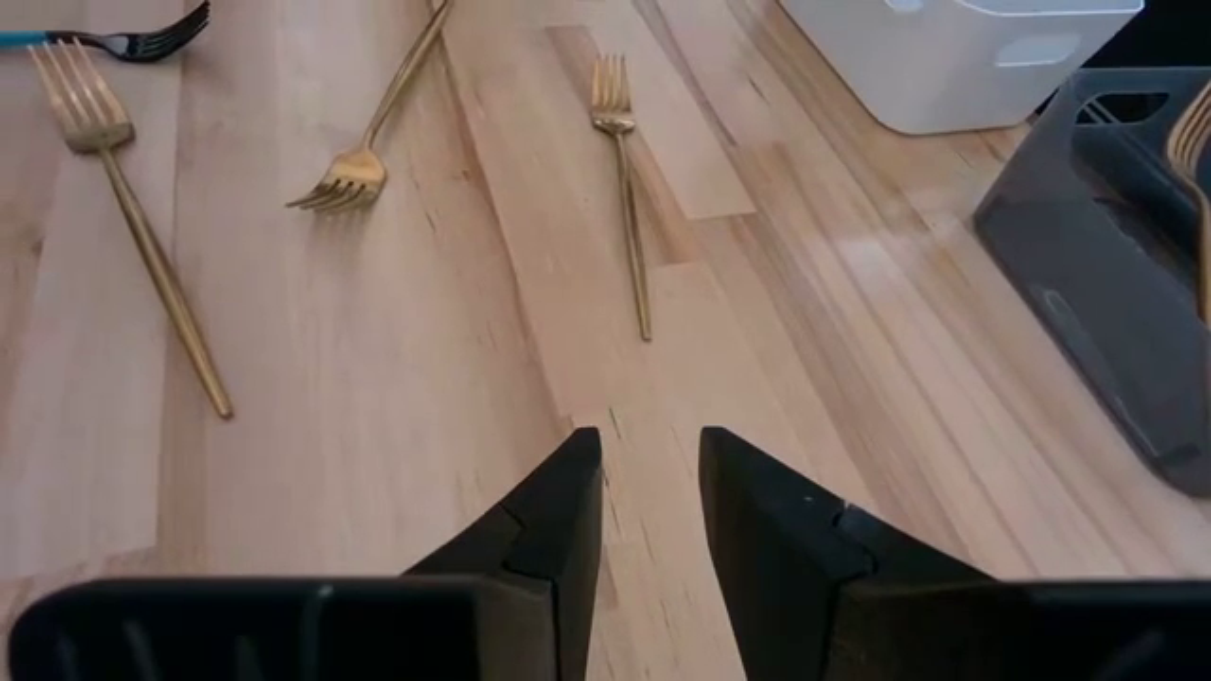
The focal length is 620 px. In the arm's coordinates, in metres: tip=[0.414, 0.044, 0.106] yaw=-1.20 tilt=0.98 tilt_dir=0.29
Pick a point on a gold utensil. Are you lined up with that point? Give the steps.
Gold utensil: at (95, 122)
Going straight down, the gripper lands at: (589, 602)
Offset right in the image: about -0.234 m
Offset up in the image: about 0.195 m
Image right, in the arm's axes = (cos(yaw), sin(yaw)) = (cos(-1.20), sin(-1.20)) = (0.362, -0.932)
Image up, in the arm's axes = (-sin(yaw), cos(yaw)) = (0.932, 0.362)
Move = offset right * image right + offset up * image up = -0.234 * (0.362, -0.932) + 0.195 * (0.932, 0.362) = (0.097, 0.289) m
Target = tip + move = (0.414, 0.044) + (0.097, 0.289) = (0.511, 0.333) m
Length of the move = sqrt(0.097^2 + 0.289^2) = 0.305 m
Lined up (within 0.02 m)? 0.305 >= 0.02, so no
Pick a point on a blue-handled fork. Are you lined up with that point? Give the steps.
Blue-handled fork: at (140, 48)
Going straight down, the gripper lands at: (589, 602)
Offset right in the image: about -0.239 m
Offset up in the image: about 0.255 m
Image right, in the arm's axes = (cos(yaw), sin(yaw)) = (cos(-1.20), sin(-1.20)) = (0.362, -0.932)
Image up, in the arm's axes = (-sin(yaw), cos(yaw)) = (0.932, 0.362)
Move = offset right * image right + offset up * image up = -0.239 * (0.362, -0.932) + 0.255 * (0.932, 0.362) = (0.151, 0.315) m
Target = tip + move = (0.414, 0.044) + (0.151, 0.315) = (0.565, 0.359) m
Length of the move = sqrt(0.151^2 + 0.315^2) = 0.349 m
Lined up (within 0.02 m)? 0.349 >= 0.02, so no
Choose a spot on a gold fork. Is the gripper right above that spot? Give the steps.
Gold fork: at (612, 114)
Going straight down, the gripper lands at: (589, 602)
Offset right in the image: about 0.006 m
Offset up in the image: about 0.259 m
Image right, in the arm's axes = (cos(yaw), sin(yaw)) = (cos(-1.20), sin(-1.20)) = (0.362, -0.932)
Image up, in the arm's axes = (-sin(yaw), cos(yaw)) = (0.932, 0.362)
Move = offset right * image right + offset up * image up = 0.006 * (0.362, -0.932) + 0.259 * (0.932, 0.362) = (0.244, 0.088) m
Target = tip + move = (0.414, 0.044) + (0.244, 0.088) = (0.658, 0.132) m
Length of the move = sqrt(0.244^2 + 0.088^2) = 0.259 m
Lined up (within 0.02 m)? 0.259 >= 0.02, so no
